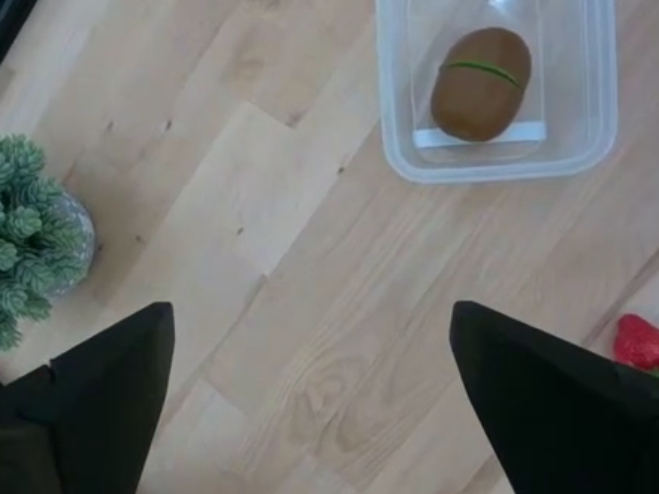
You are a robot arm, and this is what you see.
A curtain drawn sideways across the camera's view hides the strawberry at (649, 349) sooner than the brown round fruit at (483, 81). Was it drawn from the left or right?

right

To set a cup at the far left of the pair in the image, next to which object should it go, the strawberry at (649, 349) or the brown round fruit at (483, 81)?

the brown round fruit

